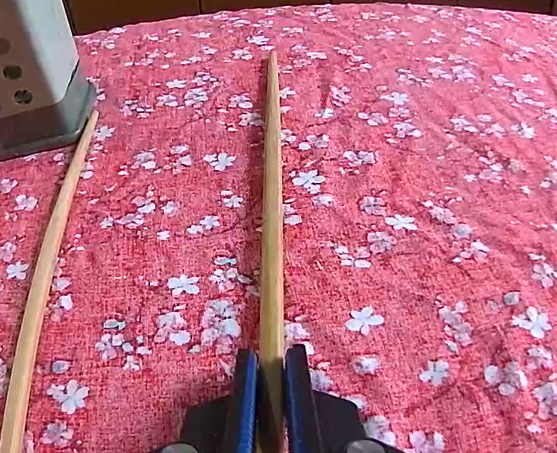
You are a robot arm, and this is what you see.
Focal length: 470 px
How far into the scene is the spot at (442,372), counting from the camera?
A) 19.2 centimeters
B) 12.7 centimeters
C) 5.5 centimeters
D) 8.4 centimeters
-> B) 12.7 centimeters
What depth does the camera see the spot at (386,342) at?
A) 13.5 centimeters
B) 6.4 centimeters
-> A) 13.5 centimeters
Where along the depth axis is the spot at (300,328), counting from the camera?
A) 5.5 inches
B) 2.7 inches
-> A) 5.5 inches
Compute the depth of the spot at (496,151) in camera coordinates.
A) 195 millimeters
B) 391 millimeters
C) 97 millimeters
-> A) 195 millimeters
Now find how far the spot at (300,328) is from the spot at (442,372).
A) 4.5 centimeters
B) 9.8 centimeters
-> A) 4.5 centimeters
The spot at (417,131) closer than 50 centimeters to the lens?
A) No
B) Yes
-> B) Yes
